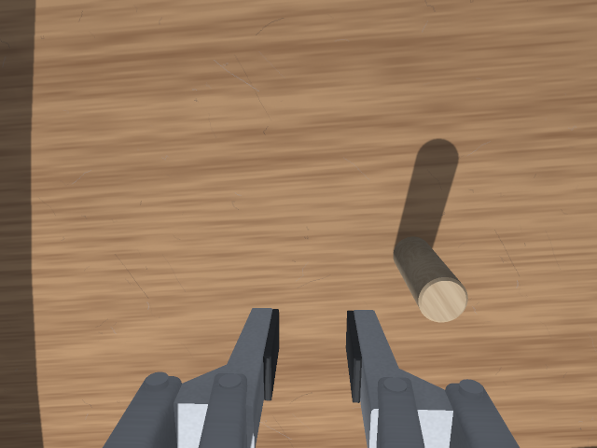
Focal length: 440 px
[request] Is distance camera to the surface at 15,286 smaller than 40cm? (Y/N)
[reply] Y
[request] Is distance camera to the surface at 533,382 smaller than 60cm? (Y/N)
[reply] Y
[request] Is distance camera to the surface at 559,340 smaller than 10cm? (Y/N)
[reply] N
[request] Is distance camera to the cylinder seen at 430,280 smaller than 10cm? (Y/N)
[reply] N
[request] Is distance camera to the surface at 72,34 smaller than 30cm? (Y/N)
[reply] Y
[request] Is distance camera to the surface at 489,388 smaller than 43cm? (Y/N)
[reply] Y
